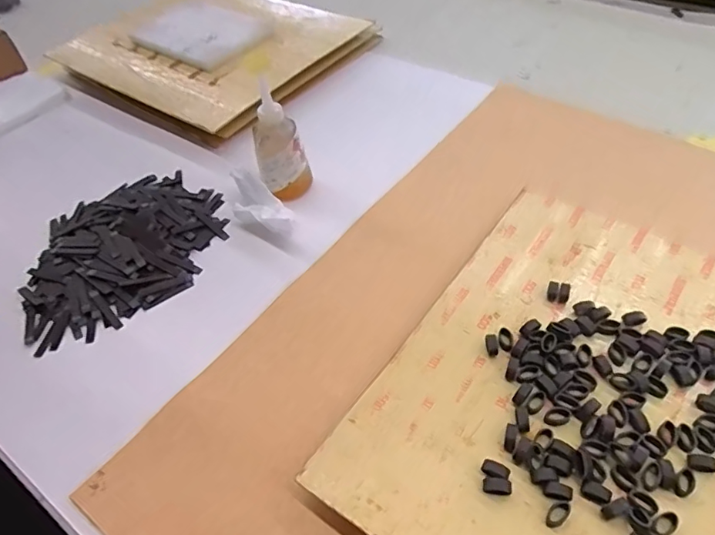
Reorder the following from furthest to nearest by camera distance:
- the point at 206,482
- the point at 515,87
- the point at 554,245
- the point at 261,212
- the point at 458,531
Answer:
the point at 515,87
the point at 261,212
the point at 554,245
the point at 206,482
the point at 458,531

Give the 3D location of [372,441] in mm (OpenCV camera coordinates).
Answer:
(13, 150, 451)

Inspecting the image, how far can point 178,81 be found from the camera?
838 mm

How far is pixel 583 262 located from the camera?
563 millimetres

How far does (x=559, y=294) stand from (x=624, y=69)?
1.679ft

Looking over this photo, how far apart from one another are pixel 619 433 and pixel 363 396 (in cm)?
22.1

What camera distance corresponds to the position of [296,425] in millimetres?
479

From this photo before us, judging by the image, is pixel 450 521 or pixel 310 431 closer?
pixel 450 521

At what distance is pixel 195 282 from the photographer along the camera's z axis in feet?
2.041

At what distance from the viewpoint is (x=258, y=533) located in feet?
1.405

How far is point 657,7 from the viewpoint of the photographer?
969 millimetres

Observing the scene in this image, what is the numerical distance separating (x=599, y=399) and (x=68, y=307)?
0.558 meters

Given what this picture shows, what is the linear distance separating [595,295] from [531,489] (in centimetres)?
22.1

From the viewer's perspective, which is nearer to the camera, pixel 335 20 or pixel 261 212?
pixel 261 212

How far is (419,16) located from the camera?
3.214 feet

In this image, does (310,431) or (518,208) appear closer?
(310,431)

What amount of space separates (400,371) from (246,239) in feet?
0.925

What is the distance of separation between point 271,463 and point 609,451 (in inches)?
11.25

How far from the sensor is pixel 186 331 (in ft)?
2.119

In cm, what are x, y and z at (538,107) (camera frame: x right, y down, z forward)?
(26.8, -23.7, 76.2)

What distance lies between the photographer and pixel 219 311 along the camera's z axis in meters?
0.656

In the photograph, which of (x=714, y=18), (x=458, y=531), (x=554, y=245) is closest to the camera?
(x=458, y=531)

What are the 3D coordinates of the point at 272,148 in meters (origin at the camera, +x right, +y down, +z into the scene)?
(-0.104, -0.147, 0.650)
